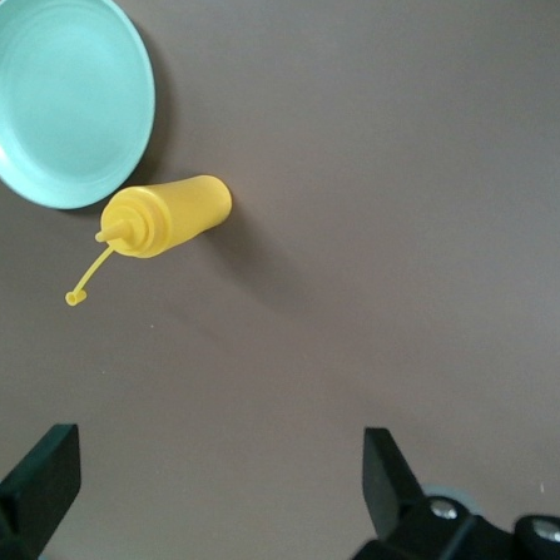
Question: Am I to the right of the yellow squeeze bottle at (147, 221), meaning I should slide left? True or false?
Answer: True.

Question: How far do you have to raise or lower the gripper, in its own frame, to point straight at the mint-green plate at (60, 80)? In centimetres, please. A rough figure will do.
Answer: Shift 20 centimetres up.

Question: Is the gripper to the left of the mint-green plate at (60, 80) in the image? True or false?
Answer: False.

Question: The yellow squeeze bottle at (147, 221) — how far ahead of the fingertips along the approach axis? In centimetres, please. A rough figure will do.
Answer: Approximately 14 centimetres.

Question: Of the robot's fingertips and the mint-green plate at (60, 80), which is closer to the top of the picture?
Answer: The mint-green plate at (60, 80) is nearer the top of the picture than the robot's fingertips.

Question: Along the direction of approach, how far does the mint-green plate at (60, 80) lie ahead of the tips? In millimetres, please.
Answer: Around 319 millimetres forward.

